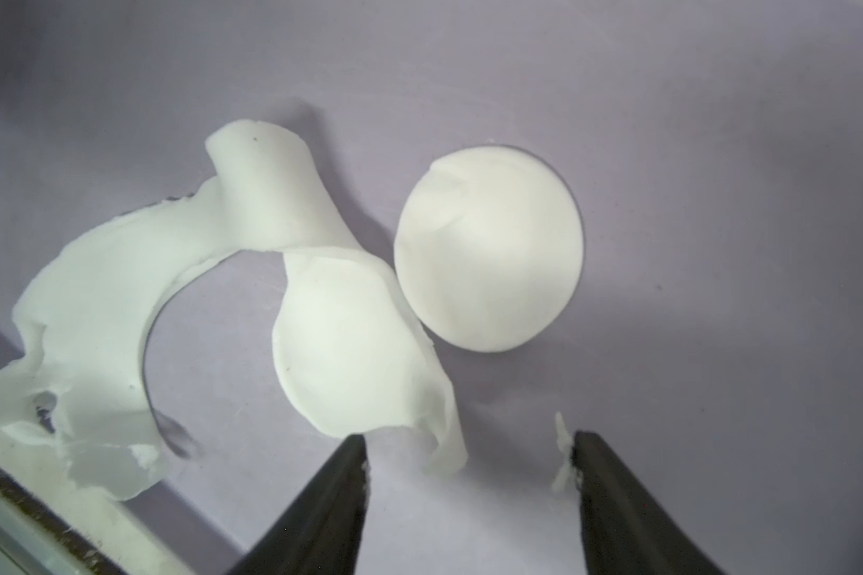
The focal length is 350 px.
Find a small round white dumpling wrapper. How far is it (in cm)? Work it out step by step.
Position in the image: (490, 231)
Edges: (431, 329), (547, 166)
Apparent size = sqrt((547 - 431)^2 + (329 - 166)^2) = 200 px
Physical size: about 6.6 cm
Depth = focal length * physical size / apparent size = 350 * 6.6 / 200 = 11.6 cm
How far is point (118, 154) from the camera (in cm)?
15.3
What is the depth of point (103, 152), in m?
0.154
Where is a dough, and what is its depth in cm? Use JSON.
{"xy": [86, 310], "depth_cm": 15.6}
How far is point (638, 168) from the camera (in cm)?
11.4
